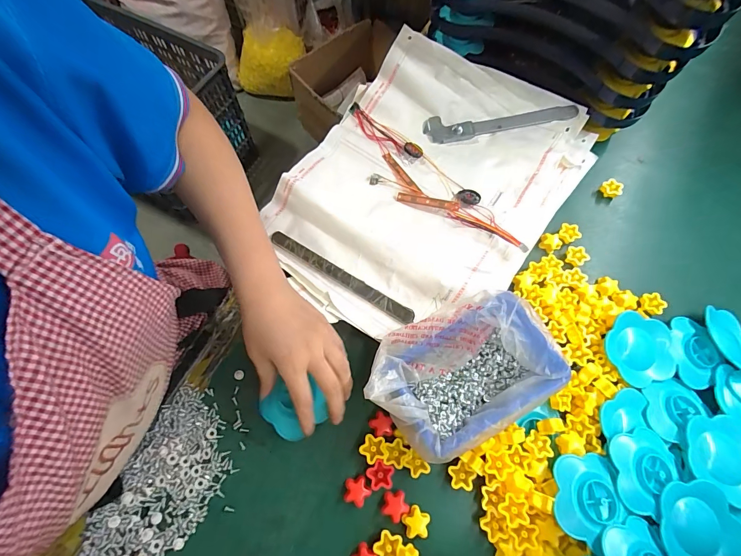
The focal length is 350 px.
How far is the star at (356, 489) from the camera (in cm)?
34.6
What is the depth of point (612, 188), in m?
0.486
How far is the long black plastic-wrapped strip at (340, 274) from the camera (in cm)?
42.7
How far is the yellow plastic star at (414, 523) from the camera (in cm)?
33.7
